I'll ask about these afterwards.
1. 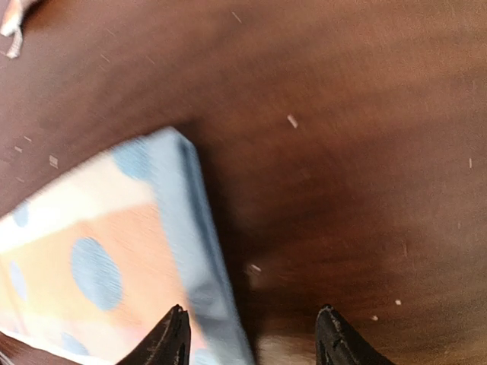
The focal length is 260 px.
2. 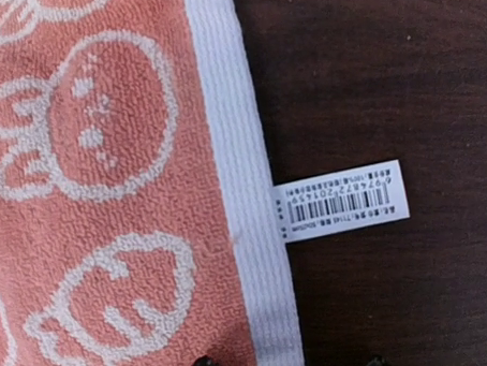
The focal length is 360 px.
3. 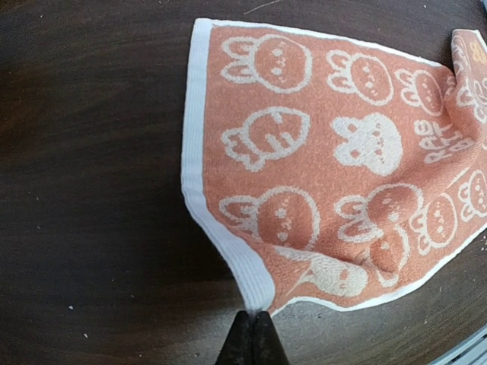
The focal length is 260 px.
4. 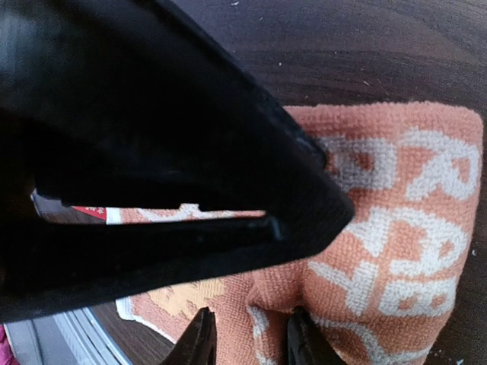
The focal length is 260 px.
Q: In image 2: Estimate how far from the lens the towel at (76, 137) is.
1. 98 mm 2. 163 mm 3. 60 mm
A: 1
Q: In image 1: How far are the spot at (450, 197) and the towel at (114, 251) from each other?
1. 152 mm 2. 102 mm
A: 1
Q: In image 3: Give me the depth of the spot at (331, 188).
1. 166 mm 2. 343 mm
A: 1
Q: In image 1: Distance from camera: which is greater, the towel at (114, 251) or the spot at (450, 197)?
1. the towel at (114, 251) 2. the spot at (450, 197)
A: 1
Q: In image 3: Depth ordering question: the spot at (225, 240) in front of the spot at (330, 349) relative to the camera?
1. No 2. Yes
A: 2
